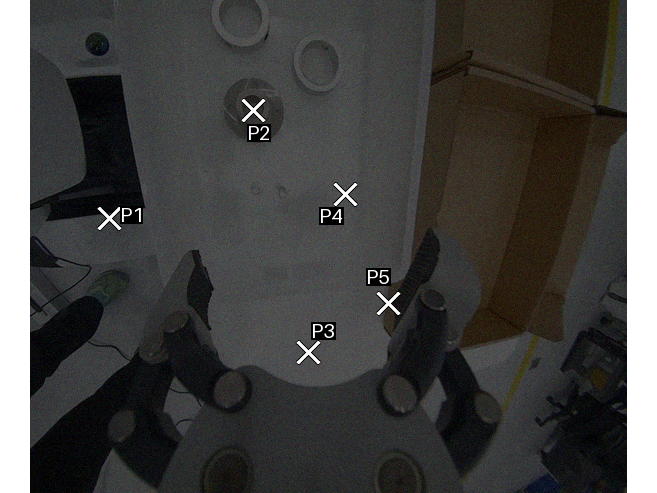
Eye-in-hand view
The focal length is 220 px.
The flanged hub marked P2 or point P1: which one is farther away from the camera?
Point P1
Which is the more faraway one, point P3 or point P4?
Point P3
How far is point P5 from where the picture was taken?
Around 0.328 m
